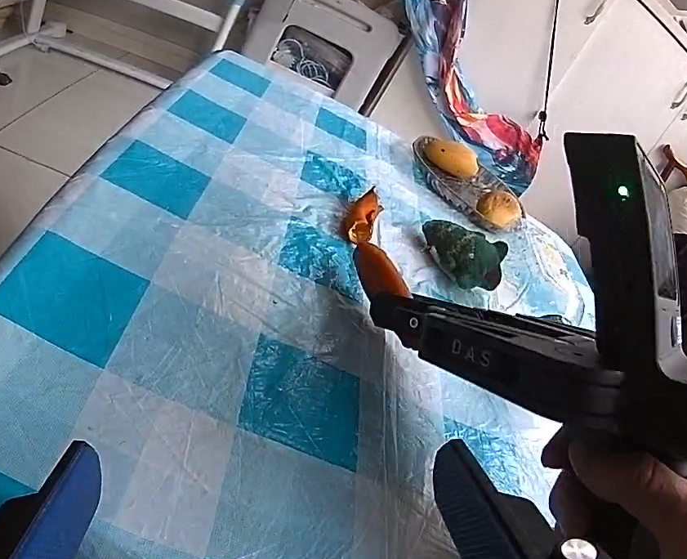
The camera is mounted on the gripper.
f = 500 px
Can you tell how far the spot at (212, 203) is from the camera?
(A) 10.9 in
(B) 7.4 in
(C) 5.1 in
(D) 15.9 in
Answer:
A
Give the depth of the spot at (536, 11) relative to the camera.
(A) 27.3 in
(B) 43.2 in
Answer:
B
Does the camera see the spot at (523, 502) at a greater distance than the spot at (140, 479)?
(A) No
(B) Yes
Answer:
A
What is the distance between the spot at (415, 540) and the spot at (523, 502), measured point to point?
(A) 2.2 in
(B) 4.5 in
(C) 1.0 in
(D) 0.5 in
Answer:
B
